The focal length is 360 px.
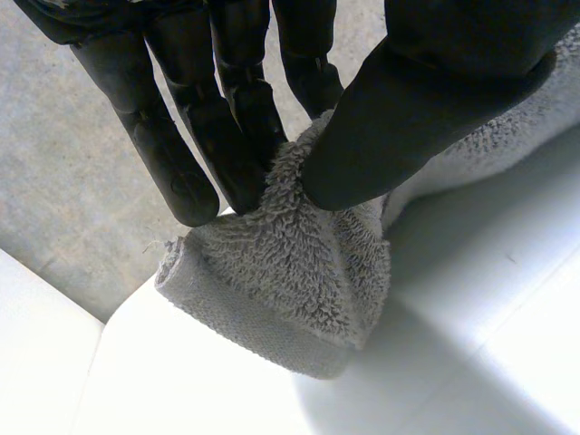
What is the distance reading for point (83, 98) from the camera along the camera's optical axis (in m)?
0.557

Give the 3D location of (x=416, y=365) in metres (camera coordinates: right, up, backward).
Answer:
(0.065, -0.075, -0.182)

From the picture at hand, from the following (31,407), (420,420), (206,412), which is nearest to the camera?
(420,420)

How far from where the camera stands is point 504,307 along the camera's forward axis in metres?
0.172

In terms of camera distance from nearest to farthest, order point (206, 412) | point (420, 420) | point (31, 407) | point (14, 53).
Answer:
point (420, 420) → point (206, 412) → point (31, 407) → point (14, 53)

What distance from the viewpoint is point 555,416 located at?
0.129 metres

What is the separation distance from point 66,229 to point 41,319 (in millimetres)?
153

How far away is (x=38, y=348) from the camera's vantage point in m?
0.469

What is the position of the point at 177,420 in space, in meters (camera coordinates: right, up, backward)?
(-0.094, -0.166, -0.292)

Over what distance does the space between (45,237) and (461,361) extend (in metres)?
0.648

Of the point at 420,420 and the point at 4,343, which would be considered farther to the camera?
the point at 4,343

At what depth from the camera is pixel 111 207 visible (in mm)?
610

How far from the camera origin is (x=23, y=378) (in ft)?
1.369

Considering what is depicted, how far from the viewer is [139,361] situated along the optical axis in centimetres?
42.3

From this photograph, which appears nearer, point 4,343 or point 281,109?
point 4,343

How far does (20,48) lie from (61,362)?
0.456 m

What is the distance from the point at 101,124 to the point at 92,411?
0.420 meters

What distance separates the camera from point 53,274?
0.608m

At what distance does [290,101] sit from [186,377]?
50.6 cm

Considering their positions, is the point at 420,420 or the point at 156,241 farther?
the point at 156,241

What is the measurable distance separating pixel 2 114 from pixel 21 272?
9.59 inches

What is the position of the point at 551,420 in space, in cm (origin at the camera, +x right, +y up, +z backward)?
(9.5, -7.3, -12.9)

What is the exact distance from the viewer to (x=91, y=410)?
410mm
